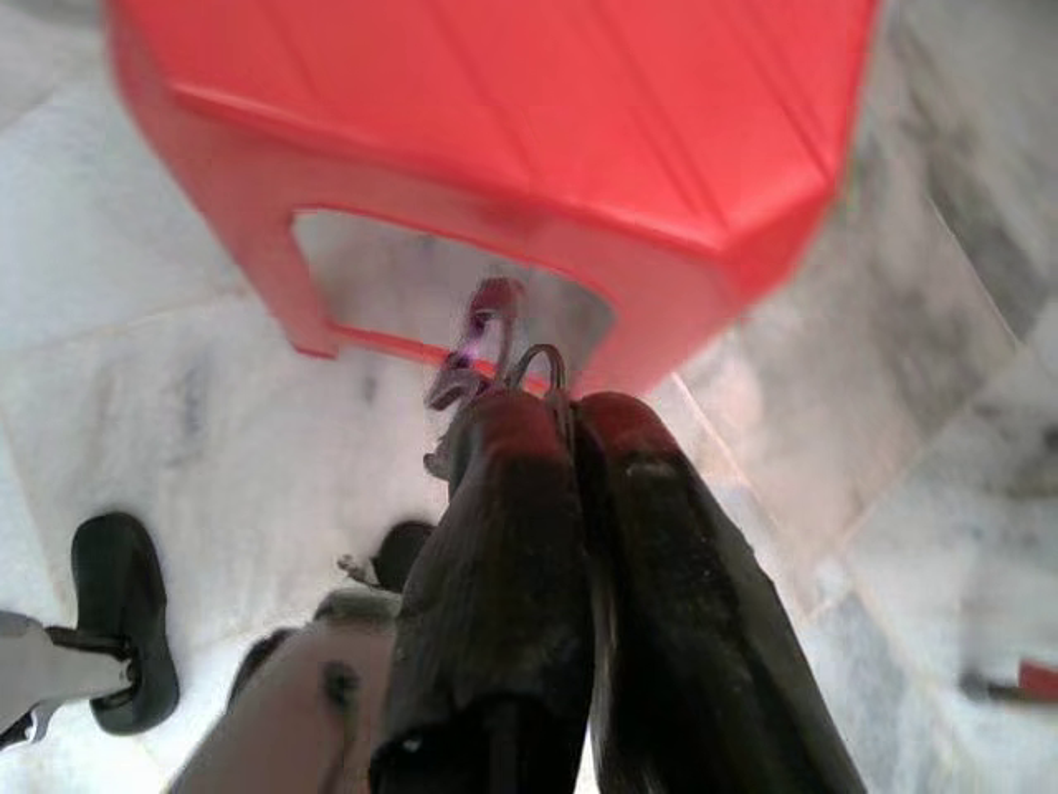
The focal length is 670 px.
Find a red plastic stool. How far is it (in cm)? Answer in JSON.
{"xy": [645, 149], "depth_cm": 22.4}
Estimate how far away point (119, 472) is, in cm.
62.7
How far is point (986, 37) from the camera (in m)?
0.805
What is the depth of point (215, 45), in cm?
21.7
